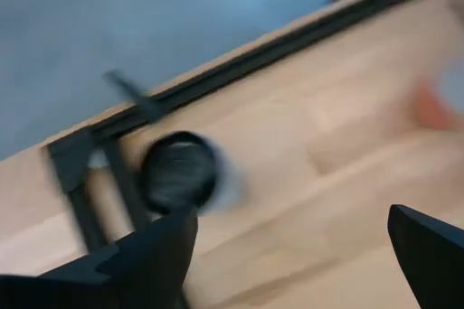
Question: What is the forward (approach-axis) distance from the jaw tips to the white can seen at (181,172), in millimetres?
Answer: around 69 mm

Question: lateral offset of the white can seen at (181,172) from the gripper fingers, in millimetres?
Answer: left 60 mm

